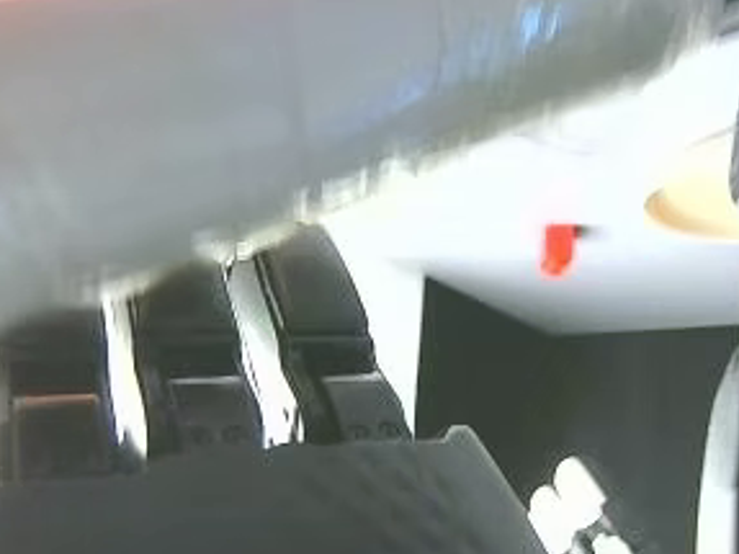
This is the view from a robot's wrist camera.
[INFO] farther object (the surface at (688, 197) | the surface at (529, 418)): The surface at (529, 418)
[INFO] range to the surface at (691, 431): 0.682 m
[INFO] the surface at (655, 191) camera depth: 0.369 m
